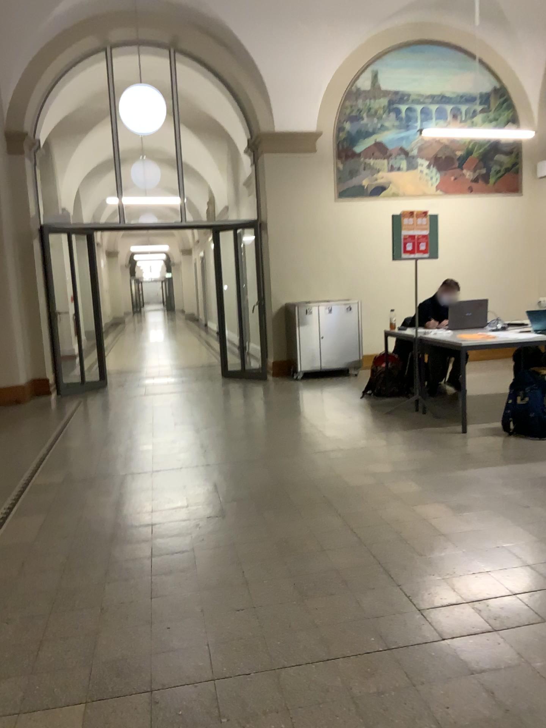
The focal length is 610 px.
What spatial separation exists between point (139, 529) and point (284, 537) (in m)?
0.78

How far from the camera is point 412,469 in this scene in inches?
155

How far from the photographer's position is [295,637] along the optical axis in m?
2.15

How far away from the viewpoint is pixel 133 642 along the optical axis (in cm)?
217

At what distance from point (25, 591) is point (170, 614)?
70 centimetres

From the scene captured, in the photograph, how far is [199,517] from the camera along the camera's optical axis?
3.31 m

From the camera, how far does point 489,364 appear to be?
4781 mm

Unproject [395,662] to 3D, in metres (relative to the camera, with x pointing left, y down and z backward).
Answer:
(-0.40, 1.00, -1.97)

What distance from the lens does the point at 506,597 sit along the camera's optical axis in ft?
7.64

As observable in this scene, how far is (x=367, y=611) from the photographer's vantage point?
2283mm

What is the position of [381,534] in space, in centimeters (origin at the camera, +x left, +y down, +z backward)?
(-53, 87, -296)

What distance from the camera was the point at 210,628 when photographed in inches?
88.0

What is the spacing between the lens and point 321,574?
259 cm

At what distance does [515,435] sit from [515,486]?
1.10 meters

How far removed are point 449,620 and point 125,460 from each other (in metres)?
2.84

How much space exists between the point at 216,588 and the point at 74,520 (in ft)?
3.95

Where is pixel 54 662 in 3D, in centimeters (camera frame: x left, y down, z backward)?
(75, 105, -209)
